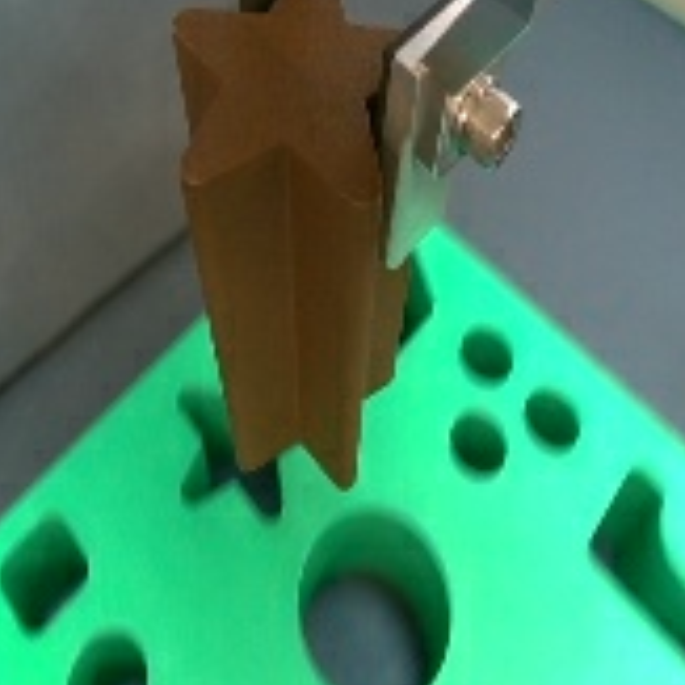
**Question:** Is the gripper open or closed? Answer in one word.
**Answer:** Closed

**Question:** Compare the depth of the spot at pixel (195,510) and the spot at pixel (44,367); which is closer to the camera?
**Answer:** the spot at pixel (195,510)

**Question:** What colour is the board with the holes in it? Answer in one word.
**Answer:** Green

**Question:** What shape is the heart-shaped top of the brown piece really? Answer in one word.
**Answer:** Star

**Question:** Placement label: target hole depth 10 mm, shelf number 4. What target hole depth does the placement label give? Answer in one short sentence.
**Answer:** The target hole depth on the label is 10 mm.

**Question:** Compute the depth of the green block seen at (123,649) in camera coordinates. Give it in cm. Roughly is fine. Say it as you would aloud.
**Answer:** twenty-four centimetres

